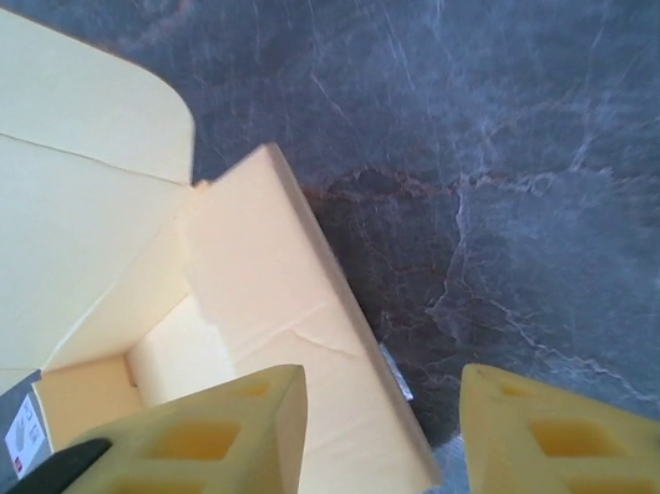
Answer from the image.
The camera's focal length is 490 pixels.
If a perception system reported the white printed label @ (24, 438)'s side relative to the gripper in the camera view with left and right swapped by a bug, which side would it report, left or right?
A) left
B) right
B
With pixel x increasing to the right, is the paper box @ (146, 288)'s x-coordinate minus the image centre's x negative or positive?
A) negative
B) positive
A
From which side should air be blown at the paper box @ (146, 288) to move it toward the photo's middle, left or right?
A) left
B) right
A
